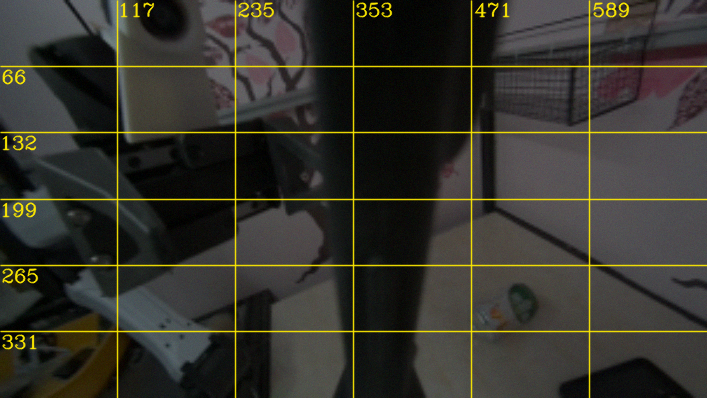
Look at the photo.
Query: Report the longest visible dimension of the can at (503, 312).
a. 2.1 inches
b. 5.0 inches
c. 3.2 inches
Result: b
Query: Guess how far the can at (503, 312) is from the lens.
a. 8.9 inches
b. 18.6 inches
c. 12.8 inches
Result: b
